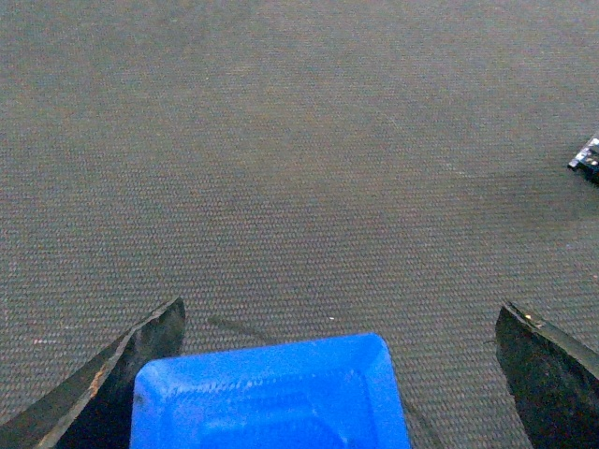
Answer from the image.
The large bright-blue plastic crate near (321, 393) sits 3.9 centimetres from the gripper's fingertips.
